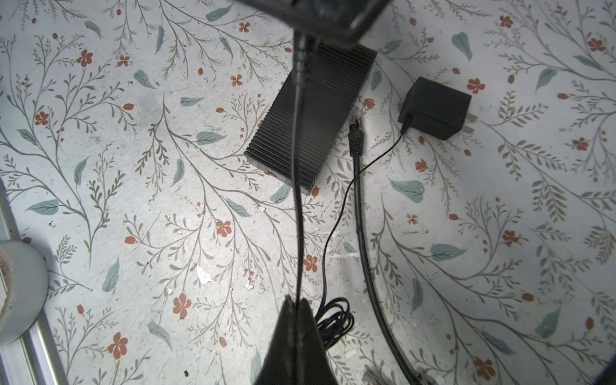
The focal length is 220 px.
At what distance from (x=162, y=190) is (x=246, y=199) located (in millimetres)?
85

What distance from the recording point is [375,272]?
0.642 ft

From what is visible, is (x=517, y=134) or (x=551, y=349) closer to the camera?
(x=551, y=349)

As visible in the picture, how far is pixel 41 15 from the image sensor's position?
25.9 centimetres

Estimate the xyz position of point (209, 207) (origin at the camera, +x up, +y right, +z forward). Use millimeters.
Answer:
(-18, -85, 212)

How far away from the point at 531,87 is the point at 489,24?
7.7 cm

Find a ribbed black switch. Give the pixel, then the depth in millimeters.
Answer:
(326,110), 196 millimeters

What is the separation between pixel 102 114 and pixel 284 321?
28.4 centimetres

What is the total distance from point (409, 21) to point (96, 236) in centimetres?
38.6

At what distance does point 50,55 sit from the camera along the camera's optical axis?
249 millimetres

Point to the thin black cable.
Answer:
(298, 200)

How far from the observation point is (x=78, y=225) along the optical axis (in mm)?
214

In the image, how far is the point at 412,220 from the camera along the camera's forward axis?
0.20m

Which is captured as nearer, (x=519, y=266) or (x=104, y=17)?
(x=519, y=266)

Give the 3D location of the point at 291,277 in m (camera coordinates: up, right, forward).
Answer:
(-0.076, -0.005, 0.198)

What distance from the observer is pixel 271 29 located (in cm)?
24.3

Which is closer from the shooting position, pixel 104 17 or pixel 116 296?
pixel 116 296

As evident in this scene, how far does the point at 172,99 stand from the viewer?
0.23 meters

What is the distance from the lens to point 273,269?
199 mm
